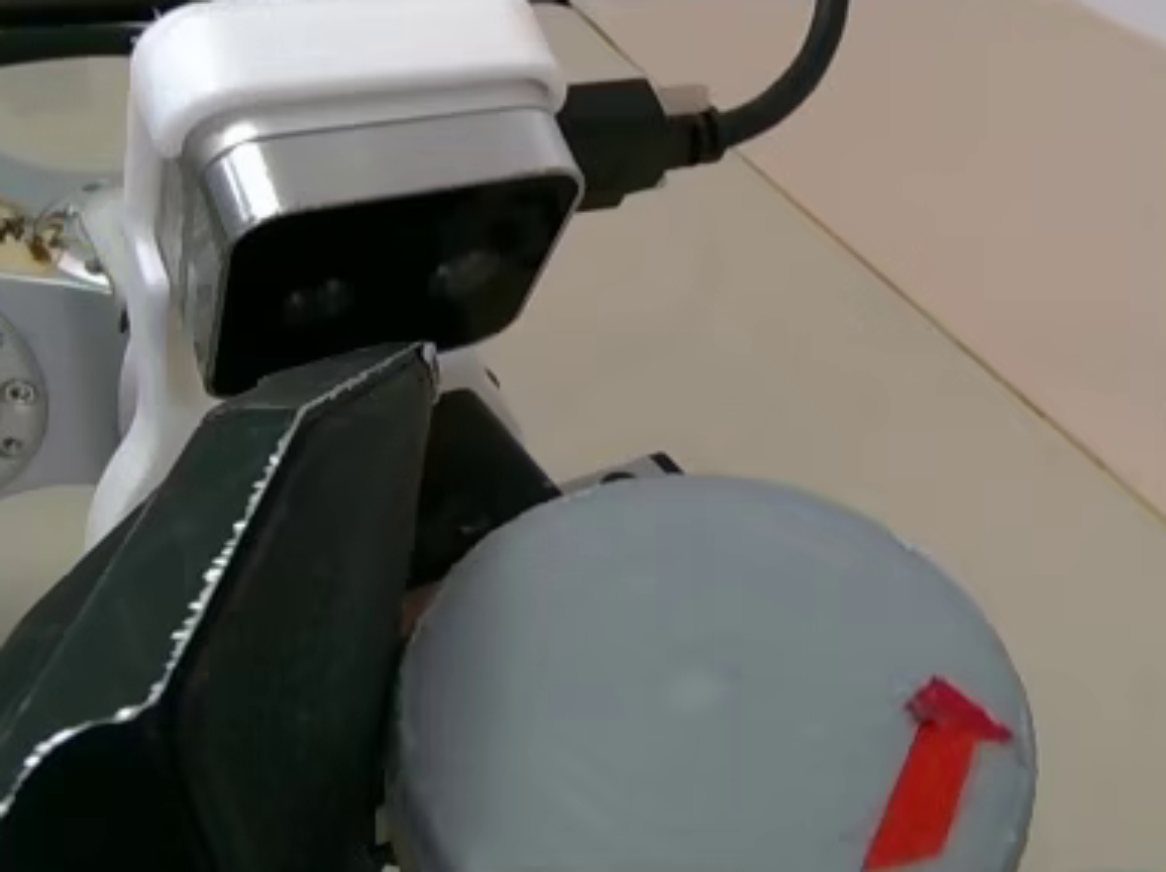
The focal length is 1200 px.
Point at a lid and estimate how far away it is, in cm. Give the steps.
Location: (716, 722)
Endpoints: (416, 632), (1034, 796)
Span in pixels = √((1034 − 416)² + (796 − 632)²) = 639 px
Physical span ≈ 4.5 cm
Distance = focal length × physical span / span in pixels = 1200 × 4.5 / 639 = 8.5 cm
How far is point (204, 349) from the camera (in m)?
0.138
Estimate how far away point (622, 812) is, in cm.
7.5
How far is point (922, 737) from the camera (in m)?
0.082
